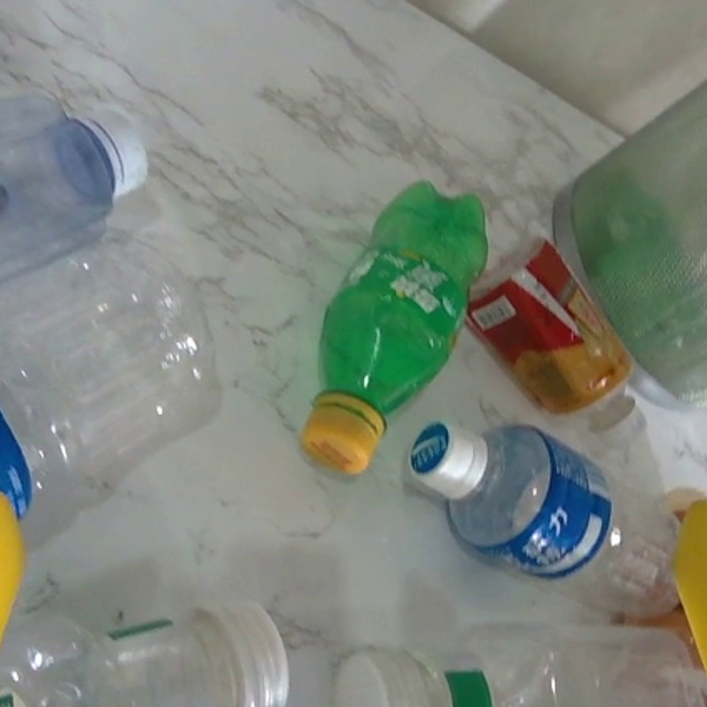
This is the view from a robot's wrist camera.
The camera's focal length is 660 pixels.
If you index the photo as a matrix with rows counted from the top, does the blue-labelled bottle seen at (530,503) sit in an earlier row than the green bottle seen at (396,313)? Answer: no
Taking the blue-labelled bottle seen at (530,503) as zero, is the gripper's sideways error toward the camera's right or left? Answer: left
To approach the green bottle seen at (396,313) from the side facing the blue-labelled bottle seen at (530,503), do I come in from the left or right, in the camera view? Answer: right
